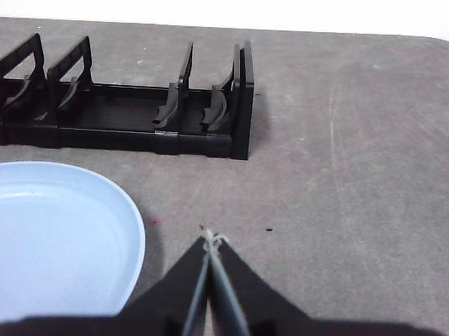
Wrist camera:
The left/right displacement of the black plate rack at (40,109) relative to the tool tip is 8 in left.
The black plate rack at (40,109) lies ahead of the gripper tips, along the gripper axis, by 12 in.
